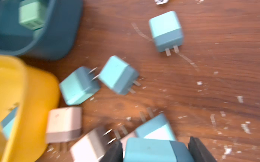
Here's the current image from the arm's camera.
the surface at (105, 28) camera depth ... 267 mm.
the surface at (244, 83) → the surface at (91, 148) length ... 238 mm.
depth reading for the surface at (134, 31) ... 242 mm.
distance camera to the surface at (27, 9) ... 276 mm.
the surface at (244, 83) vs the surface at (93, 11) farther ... The surface at (93, 11).
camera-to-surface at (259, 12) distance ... 171 mm.
